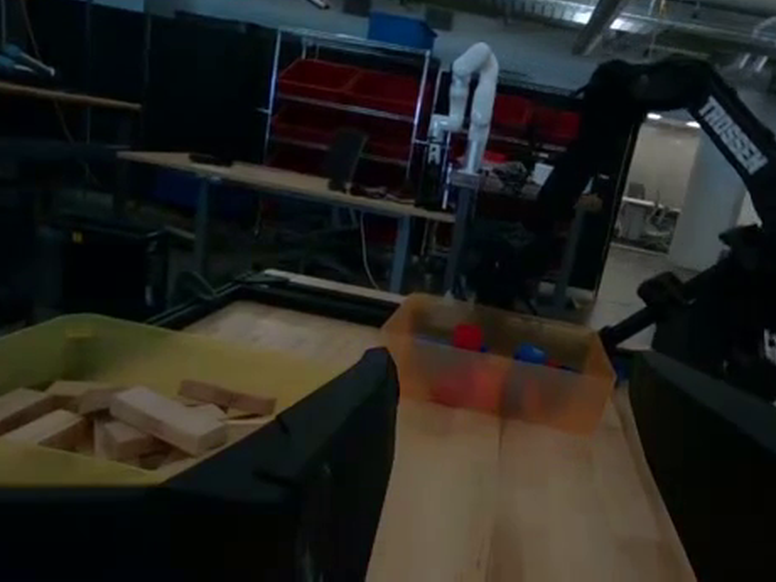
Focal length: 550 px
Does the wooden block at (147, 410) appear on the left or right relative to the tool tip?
left
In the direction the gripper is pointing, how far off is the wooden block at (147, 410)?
216 mm
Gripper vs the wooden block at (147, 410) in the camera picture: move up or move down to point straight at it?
down
